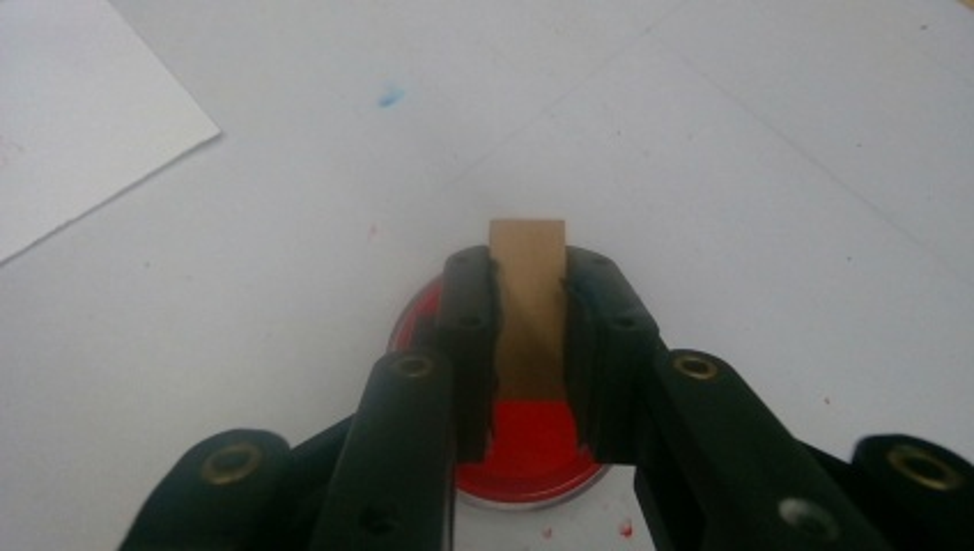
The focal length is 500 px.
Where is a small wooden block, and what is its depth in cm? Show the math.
Position in the image: (524, 239)
Endpoints: (528, 221), (528, 398)
Apparent span = 398 - 221 = 177 px
Actual span ≈ 3.6 cm
Depth = focal length * actual span / apparent span = 500 * 3.6 / 177 = 10.2 cm
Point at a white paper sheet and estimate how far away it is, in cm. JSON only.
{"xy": [102, 118], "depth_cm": 18.8}
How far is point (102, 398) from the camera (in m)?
0.154
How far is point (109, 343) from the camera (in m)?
0.160
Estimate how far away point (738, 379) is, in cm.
7.1
